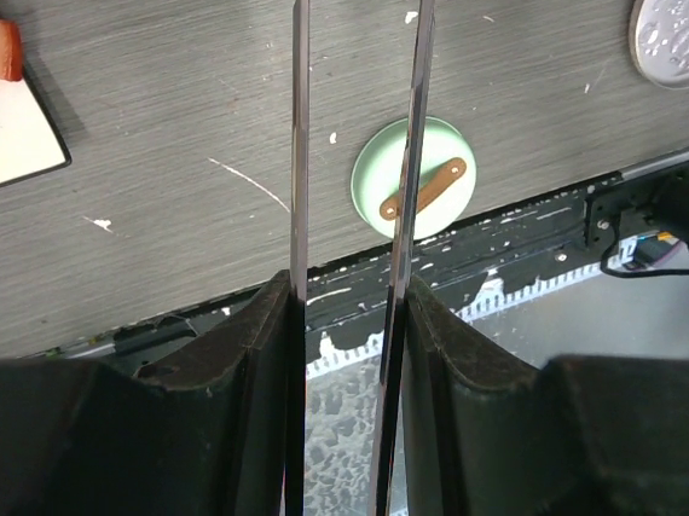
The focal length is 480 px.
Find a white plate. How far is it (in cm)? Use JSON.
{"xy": [16, 144], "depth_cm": 29.9}
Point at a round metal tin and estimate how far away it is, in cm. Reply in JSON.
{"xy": [684, 11], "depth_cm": 40.6}
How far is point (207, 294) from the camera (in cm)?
42.0
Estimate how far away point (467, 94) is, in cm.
39.3
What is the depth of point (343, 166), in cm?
39.4
